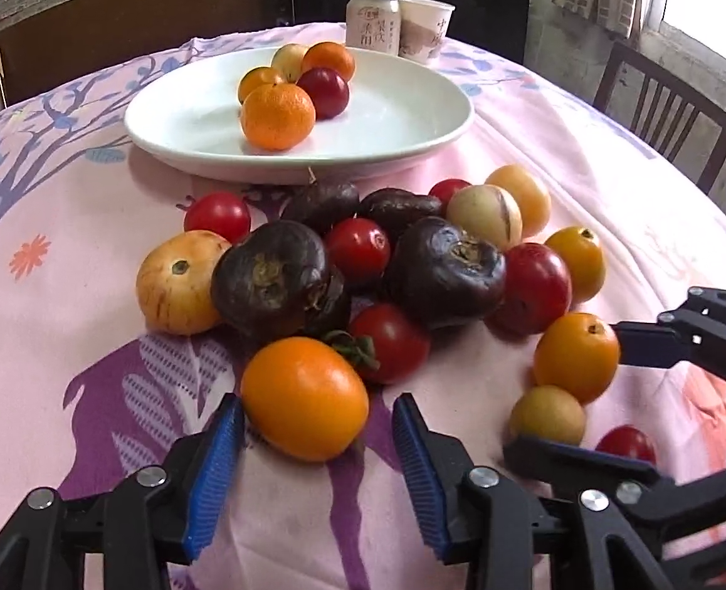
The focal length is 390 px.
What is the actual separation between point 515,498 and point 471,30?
150.7 centimetres

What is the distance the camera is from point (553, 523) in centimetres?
6.7

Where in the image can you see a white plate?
[387, 147]

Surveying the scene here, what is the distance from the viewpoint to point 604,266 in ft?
0.534

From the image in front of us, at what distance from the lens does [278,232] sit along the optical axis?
0.405 feet

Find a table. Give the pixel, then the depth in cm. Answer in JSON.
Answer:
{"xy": [10, 335], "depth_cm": 12.9}

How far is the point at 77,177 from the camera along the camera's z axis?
214 mm

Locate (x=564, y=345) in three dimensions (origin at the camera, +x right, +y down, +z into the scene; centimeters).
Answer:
(7.5, 1.8, 12.8)

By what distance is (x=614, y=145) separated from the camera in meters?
0.320

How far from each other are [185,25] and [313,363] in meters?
1.153

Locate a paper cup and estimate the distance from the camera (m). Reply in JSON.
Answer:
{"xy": [424, 26], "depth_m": 0.379}

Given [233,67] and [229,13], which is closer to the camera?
[233,67]

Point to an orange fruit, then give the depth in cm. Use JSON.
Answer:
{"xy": [305, 398], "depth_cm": 10.4}

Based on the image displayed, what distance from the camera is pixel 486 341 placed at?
0.523ft

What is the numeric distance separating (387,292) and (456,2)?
4.559 feet

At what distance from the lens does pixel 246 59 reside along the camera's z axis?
31.7cm

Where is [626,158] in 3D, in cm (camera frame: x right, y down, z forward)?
(27.1, -13.7, 30.6)

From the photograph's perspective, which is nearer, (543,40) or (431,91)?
(431,91)

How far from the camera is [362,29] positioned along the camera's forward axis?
0.369 m

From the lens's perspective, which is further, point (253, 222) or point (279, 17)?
point (279, 17)

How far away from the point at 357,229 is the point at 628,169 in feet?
1.014
